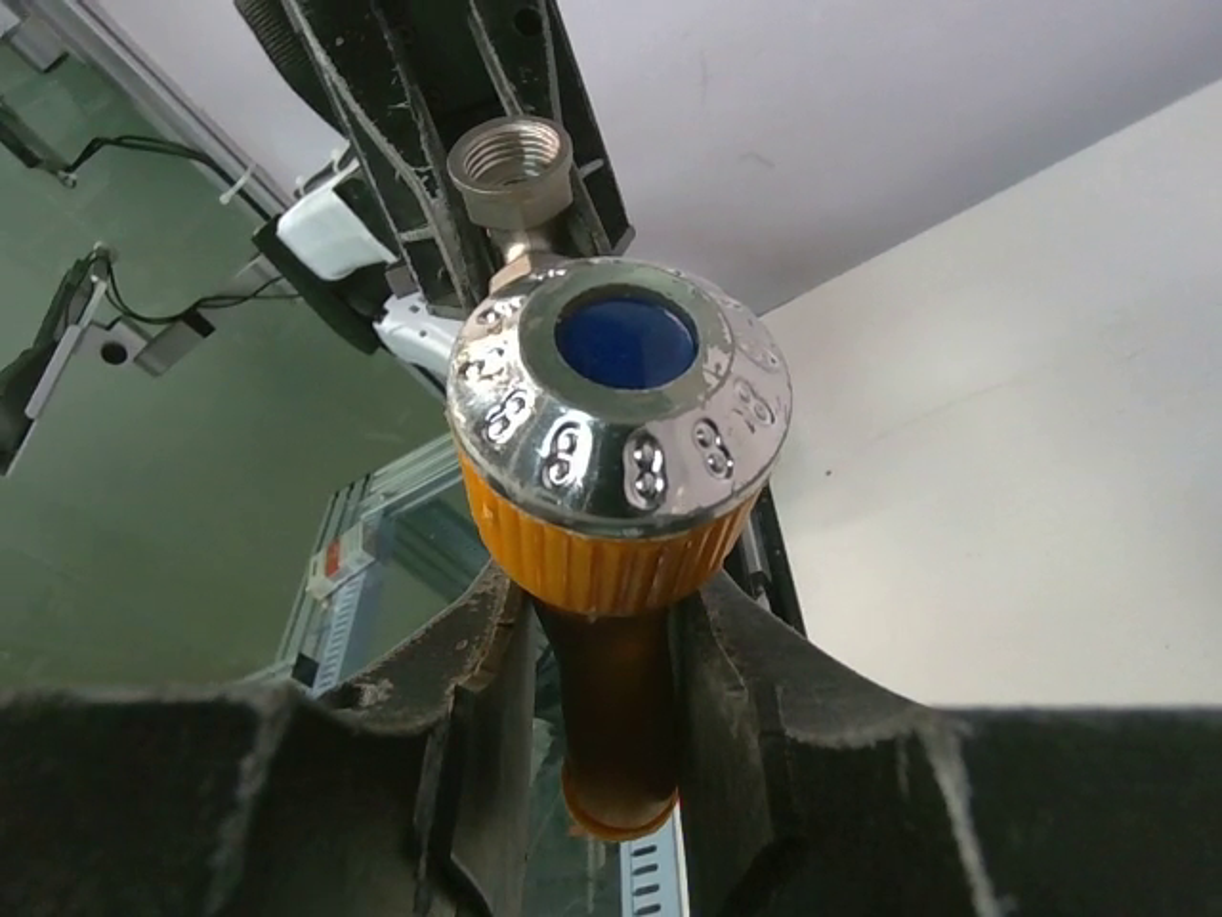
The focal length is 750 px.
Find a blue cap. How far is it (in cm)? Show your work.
Pixel: (625, 341)
Edges: (556, 341), (695, 341)
Apparent size = 695 - 556 = 139 px
Real size: about 1.5 cm
Depth = focal length * real size / apparent size = 750 * 1.5 / 139 = 8.1 cm
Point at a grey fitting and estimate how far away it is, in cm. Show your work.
Pixel: (512, 176)
Edges: (464, 202), (572, 148)
Apparent size = sqrt((572 - 464)^2 + (202 - 148)^2) = 121 px
Real size: about 2.6 cm
Depth = focal length * real size / apparent size = 750 * 2.6 / 121 = 16.1 cm
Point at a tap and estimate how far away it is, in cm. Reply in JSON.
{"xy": [615, 660], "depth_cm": 10.3}
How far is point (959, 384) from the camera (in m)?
0.56
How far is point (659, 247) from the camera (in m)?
0.79
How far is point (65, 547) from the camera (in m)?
1.39
